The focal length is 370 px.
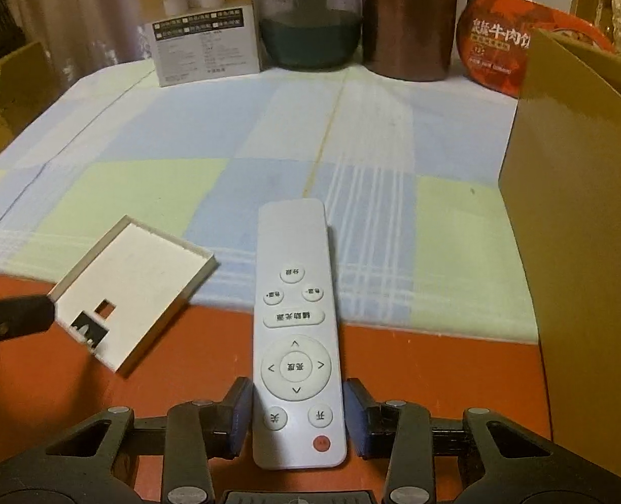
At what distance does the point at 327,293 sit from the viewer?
0.158 metres

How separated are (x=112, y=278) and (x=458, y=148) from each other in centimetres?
27.9

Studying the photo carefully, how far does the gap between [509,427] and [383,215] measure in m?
0.177

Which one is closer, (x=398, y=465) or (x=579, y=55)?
(x=398, y=465)

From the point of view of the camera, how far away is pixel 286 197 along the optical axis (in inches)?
10.06

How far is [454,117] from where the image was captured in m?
0.335

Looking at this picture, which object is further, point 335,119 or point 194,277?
point 335,119

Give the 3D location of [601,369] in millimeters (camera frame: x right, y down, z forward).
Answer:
(110, 40, 107)

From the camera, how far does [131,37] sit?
1194 mm

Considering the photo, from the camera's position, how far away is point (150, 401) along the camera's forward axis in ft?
0.524

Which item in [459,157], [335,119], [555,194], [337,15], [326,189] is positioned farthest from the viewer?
[337,15]

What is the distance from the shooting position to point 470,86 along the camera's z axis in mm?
392

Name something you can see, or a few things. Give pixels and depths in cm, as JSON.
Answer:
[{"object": "white remote control", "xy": [297, 331], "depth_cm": 14.7}, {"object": "tall cardboard box", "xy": [604, 275], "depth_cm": 11.5}, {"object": "checked cloth", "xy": [198, 148], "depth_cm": 30.8}]

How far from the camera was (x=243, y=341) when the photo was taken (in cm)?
18.2

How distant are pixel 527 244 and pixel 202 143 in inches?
10.41

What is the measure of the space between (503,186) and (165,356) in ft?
0.807

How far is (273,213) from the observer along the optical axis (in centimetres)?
19.8

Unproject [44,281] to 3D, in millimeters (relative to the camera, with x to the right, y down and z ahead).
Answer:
(-183, 15, 217)
